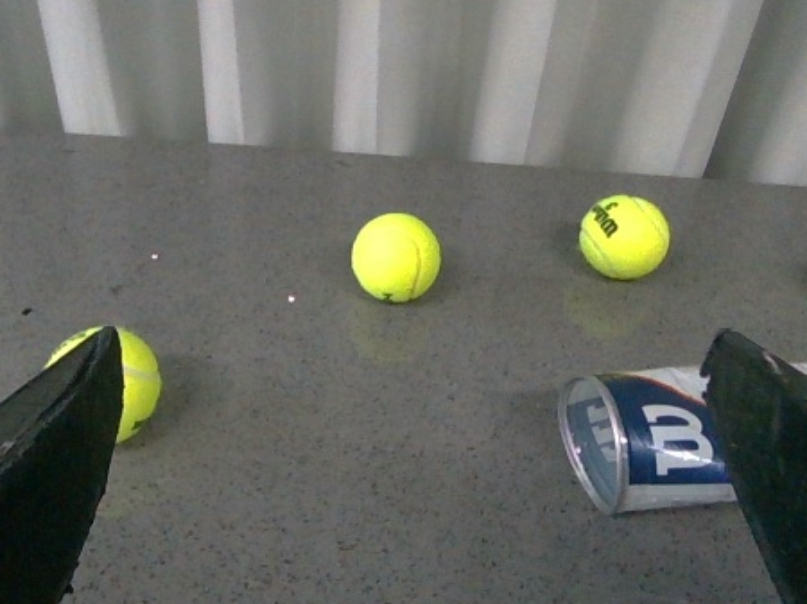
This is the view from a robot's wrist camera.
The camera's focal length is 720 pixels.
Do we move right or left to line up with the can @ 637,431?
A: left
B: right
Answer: B
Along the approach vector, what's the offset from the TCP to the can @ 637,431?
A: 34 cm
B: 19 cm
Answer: B
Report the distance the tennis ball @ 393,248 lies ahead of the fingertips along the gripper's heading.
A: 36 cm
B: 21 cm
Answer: A
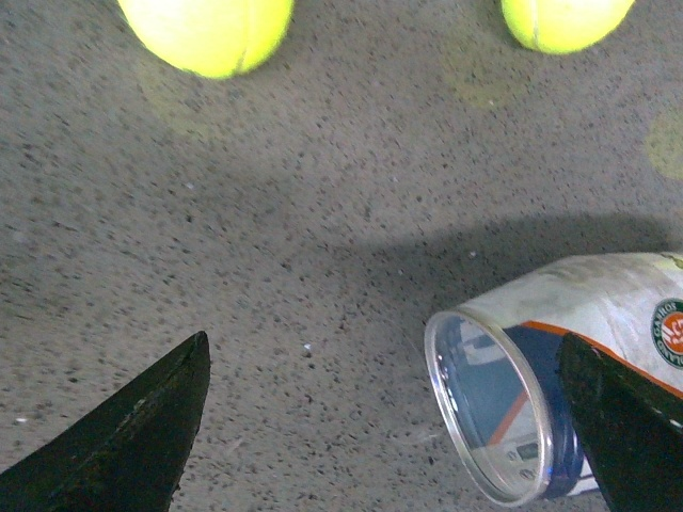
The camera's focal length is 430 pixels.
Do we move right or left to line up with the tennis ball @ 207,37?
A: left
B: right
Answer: A
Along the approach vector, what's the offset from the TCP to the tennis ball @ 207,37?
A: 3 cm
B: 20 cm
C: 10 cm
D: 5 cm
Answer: C
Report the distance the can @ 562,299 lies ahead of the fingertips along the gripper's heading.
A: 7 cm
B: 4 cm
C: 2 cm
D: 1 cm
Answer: A
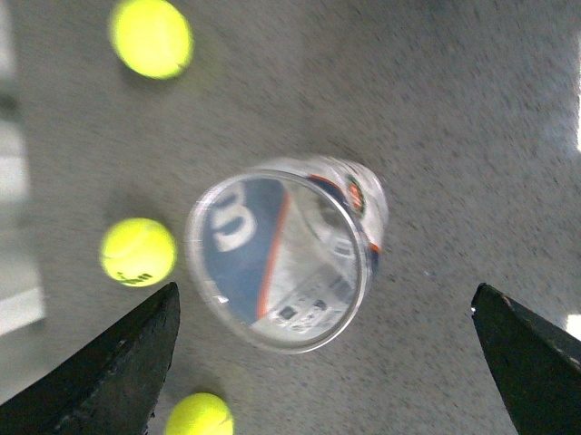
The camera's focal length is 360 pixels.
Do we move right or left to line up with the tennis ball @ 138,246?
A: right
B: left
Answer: B
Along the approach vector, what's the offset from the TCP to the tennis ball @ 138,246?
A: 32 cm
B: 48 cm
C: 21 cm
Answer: C
